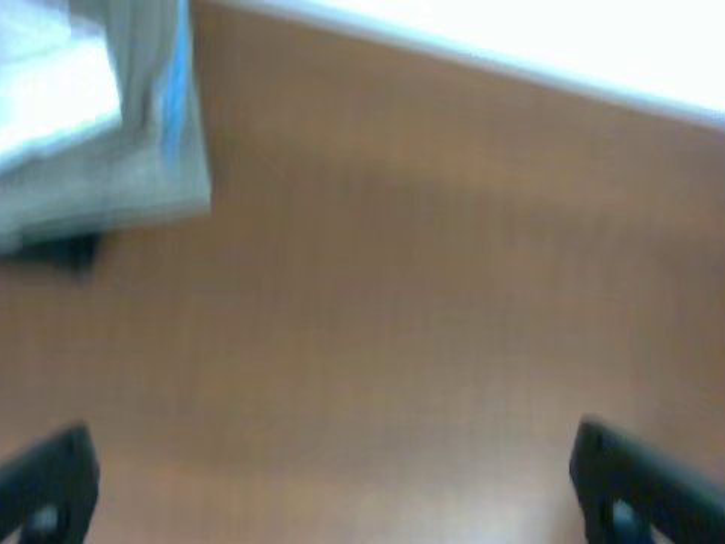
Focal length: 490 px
> How do the point at (88, 151) and the point at (715, 286) compare, which is closer to the camera?
Options: the point at (88, 151) | the point at (715, 286)
the point at (88, 151)
> Tell me the distance from the viewpoint to the khaki-grey folded garment at (141, 173).
Options: 0.692 m | 0.363 m
0.363 m
> What's farther from the viewpoint: the point at (197, 315) or the point at (589, 46)?
Options: the point at (197, 315) | the point at (589, 46)
the point at (589, 46)
